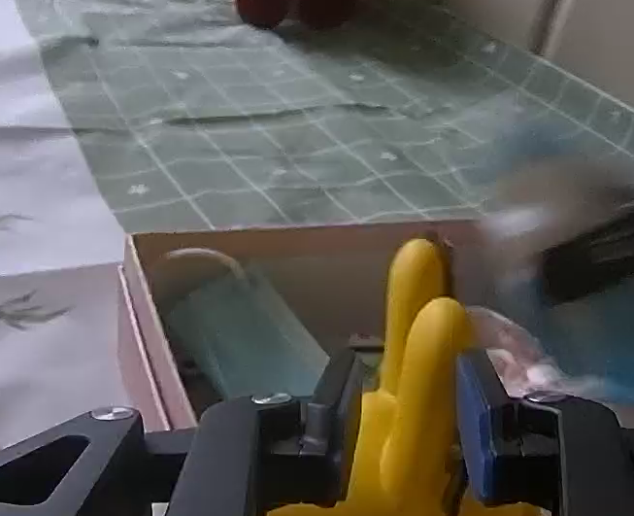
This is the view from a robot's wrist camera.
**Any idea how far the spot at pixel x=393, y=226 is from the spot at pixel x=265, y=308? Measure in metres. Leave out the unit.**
0.072

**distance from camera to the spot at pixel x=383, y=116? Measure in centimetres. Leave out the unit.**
63.0

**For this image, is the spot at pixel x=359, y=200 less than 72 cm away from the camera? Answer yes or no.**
Yes

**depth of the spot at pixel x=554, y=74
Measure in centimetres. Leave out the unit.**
73.6

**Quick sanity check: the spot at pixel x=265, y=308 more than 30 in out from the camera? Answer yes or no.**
No

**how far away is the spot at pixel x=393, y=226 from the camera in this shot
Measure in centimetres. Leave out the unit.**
32.5

